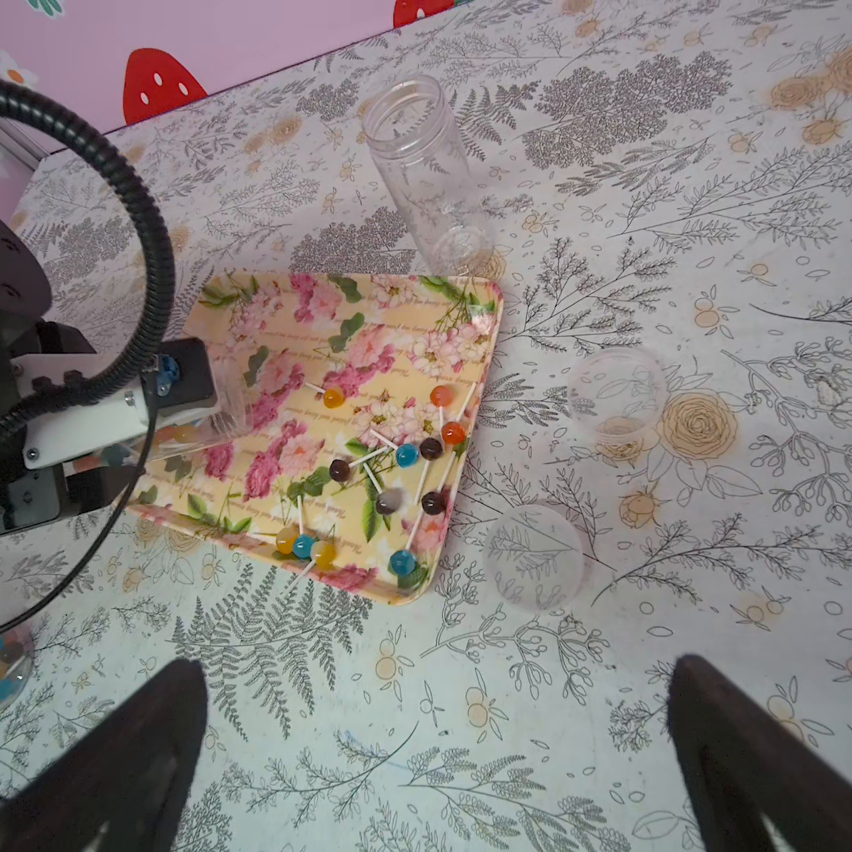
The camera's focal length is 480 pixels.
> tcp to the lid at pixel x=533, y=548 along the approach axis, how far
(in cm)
15.4
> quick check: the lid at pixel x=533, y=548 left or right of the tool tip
right
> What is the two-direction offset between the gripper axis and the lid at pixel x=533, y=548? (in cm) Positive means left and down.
-5.7, 9.9
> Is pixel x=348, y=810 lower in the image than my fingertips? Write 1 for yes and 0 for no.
1
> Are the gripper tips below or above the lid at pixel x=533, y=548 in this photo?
below
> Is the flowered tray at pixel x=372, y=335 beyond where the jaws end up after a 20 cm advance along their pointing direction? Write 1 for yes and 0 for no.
1
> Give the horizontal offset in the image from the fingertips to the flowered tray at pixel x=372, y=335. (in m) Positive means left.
0.050
